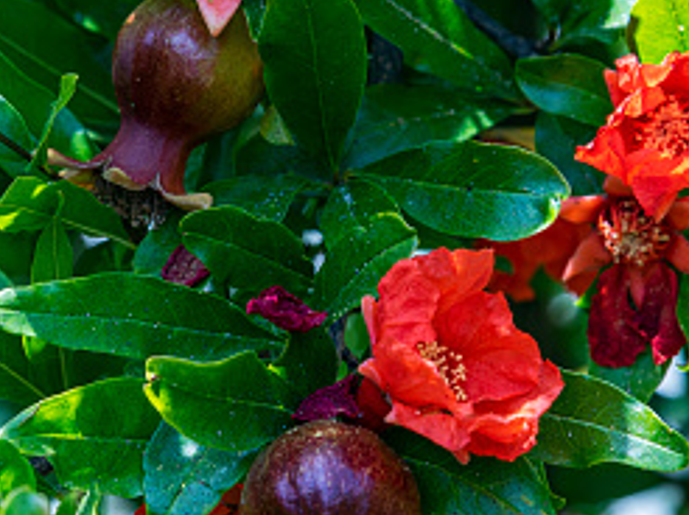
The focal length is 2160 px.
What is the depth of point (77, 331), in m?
0.369
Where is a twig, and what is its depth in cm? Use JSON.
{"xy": [485, 20], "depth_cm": 46.0}
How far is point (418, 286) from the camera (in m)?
0.371
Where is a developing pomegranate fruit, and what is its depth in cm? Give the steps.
Pixel: (169, 104)
Endpoints: (121, 214), (203, 20)
Apparent size = √((203 − 121)² + (214 − 20)²) = 211 px
Actual size ≈ 4.0 cm
Depth = focal length × actual size / apparent size = 2160 × 4.0 / 211 = 40.9 cm
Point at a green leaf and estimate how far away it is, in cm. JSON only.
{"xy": [124, 317], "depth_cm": 37.5}
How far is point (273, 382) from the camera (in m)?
0.373
